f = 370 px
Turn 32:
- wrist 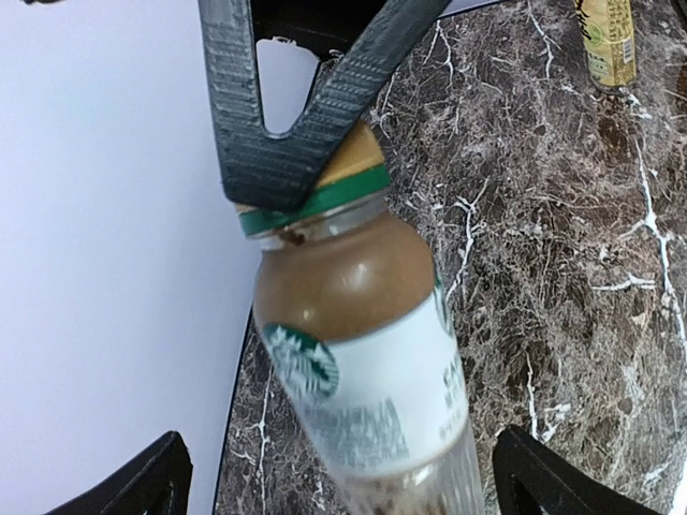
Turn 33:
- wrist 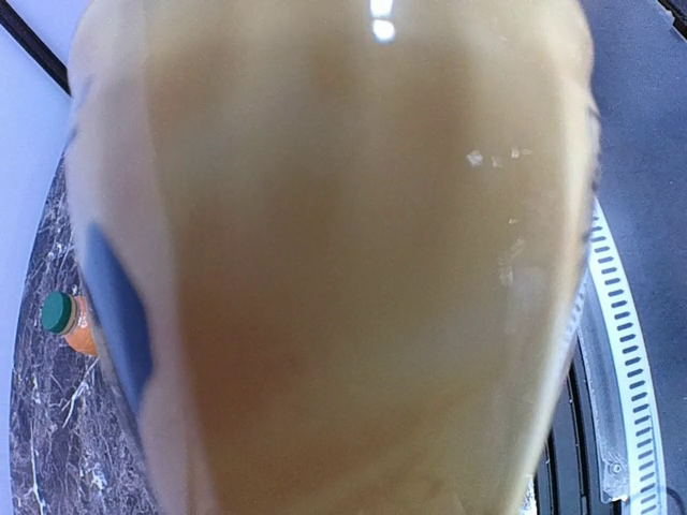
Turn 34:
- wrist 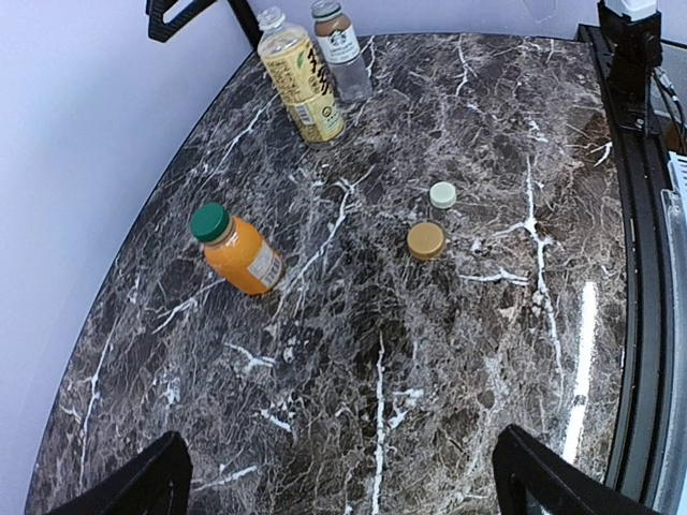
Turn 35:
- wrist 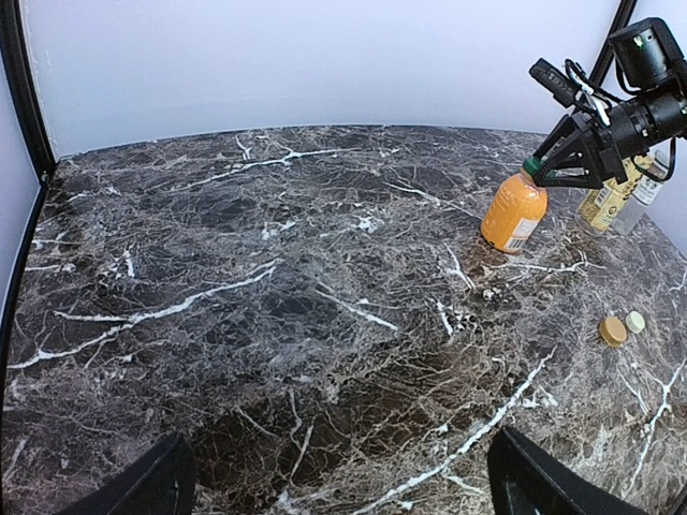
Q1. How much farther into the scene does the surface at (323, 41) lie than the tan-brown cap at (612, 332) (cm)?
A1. Looks like 15.2 centimeters.

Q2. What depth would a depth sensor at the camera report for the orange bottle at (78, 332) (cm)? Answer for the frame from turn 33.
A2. I'd estimate 29.1 centimeters.

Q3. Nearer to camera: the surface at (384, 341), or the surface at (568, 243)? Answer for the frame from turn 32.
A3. Should be the surface at (384, 341).

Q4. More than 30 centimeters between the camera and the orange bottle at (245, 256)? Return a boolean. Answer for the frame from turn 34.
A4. True

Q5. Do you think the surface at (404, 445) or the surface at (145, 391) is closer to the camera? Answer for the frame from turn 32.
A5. Looks like the surface at (404, 445).

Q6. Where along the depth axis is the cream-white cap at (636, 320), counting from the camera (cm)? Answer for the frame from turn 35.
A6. Approximately 37.4 centimeters.

